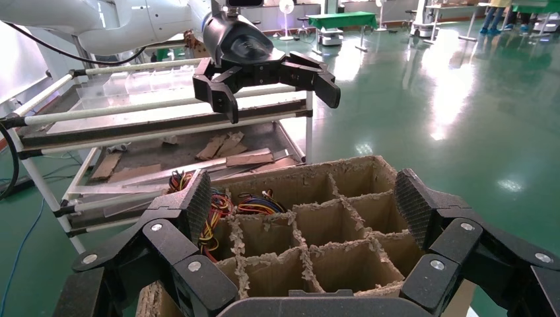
line length the spot at 98,193 to the spot at 220,45 (metres): 1.273
the spot at 98,193 z distance from camera (metres): 1.318
less depth (the spot at 35,286 vs the spot at 228,240): spot at 228,240
Euclidean distance the spot at 311,219 to the spot at 228,240 (metres): 0.137
true distance the spot at 240,243 to the spot at 298,160 (metres): 1.123
the spot at 311,219 camera range (metres): 0.476
the spot at 240,243 depth from viewpoint (metres): 0.404
